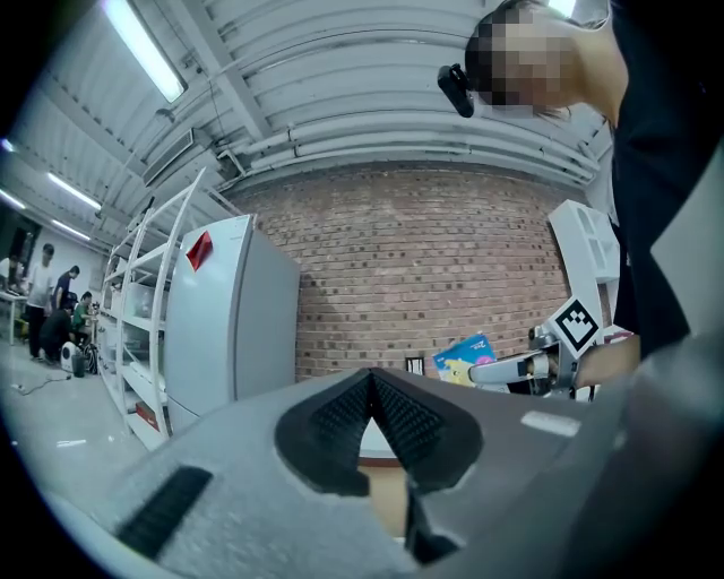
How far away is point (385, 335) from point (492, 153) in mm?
1859

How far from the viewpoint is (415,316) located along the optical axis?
1.020m

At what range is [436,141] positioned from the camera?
112.2cm

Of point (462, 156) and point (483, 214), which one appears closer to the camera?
point (483, 214)

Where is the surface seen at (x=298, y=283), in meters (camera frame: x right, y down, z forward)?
(-0.441, -0.024, 1.062)

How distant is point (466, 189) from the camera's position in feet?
3.953

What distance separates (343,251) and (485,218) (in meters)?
1.139

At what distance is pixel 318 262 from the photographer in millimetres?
1176

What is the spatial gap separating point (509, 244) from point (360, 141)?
56.30 inches

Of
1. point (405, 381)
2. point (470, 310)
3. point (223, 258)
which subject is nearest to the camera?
point (405, 381)

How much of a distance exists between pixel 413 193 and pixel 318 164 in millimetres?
976

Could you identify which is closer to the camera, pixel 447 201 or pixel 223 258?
pixel 223 258

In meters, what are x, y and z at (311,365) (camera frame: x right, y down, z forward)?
(-0.349, 0.510, 1.011)

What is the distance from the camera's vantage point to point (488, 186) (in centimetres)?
119.7

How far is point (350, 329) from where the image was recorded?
1.044 metres

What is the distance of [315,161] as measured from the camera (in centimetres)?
139.3

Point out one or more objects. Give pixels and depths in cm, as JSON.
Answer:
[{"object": "box", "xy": [463, 361], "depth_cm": 22.6}]

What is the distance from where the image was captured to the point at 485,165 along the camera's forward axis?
4.141 ft
